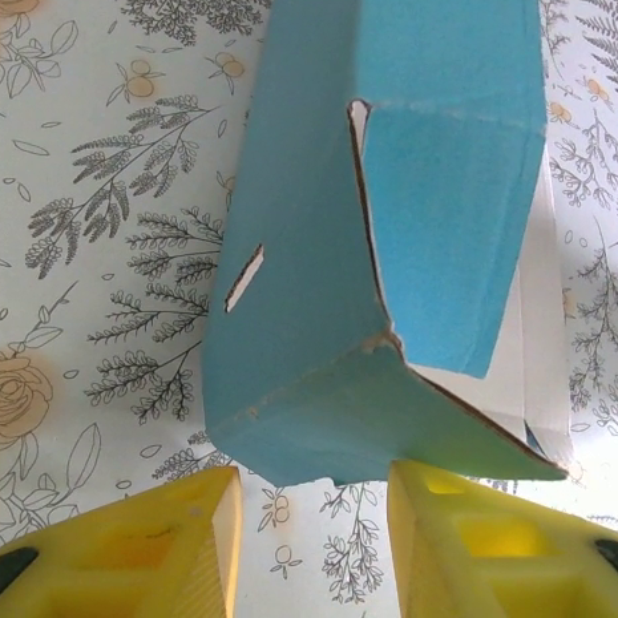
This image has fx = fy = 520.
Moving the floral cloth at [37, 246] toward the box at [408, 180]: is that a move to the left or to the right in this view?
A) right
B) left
A) right

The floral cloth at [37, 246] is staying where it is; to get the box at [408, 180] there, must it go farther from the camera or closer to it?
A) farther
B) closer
A) farther

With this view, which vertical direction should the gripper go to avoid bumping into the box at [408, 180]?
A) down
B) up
A) down

